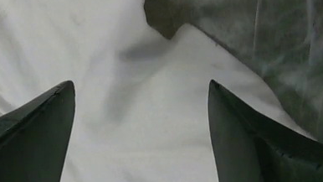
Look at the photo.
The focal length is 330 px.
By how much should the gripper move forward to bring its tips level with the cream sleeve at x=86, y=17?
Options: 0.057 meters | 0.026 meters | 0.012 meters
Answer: 0.057 meters
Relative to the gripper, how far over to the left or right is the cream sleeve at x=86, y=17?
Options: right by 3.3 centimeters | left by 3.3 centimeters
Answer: left by 3.3 centimeters
